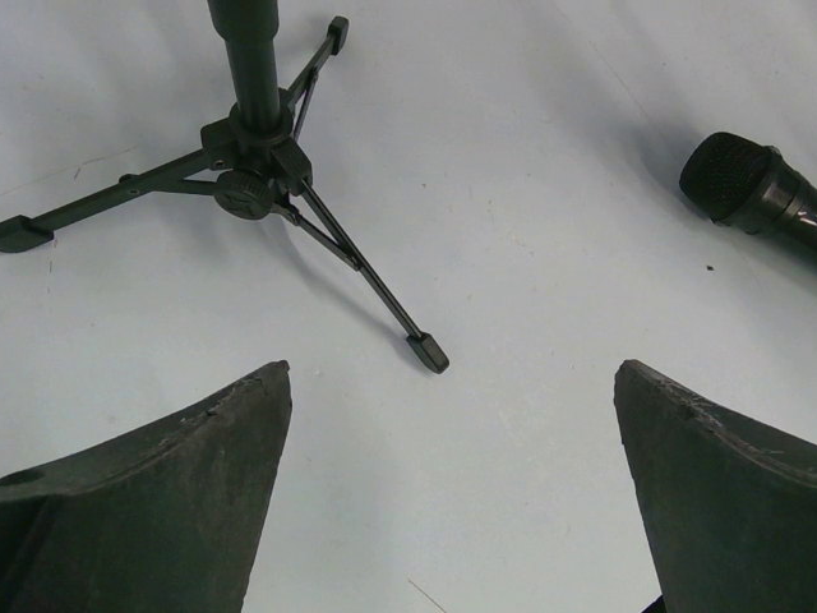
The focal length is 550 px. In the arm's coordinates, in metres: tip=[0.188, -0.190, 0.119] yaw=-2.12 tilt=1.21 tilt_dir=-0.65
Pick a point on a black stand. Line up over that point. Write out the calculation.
Black stand: pixel (249, 143)
Spot straight below the gripper: (396, 424)
Offset right in the image ≈ -0.066 m
Offset up in the image ≈ 0.092 m
Image right, in the arm's axes = (cos(yaw), sin(yaw)) = (cos(-2.12), sin(-2.12)) = (-0.522, -0.853)
Image up, in the arm's axes = (-sin(yaw), cos(yaw)) = (0.853, -0.522)
Move = offset right * image right + offset up * image up = -0.066 * (-0.522, -0.853) + 0.092 * (0.853, -0.522) = (0.113, 0.008) m
Goal = tip + move = (0.188, -0.190) + (0.113, 0.008) = (0.301, -0.182) m
Length of the move = sqrt(0.113^2 + 0.008^2) = 0.113 m
Lined up before moving (within 0.02 m)? 0.113 >= 0.02, so no
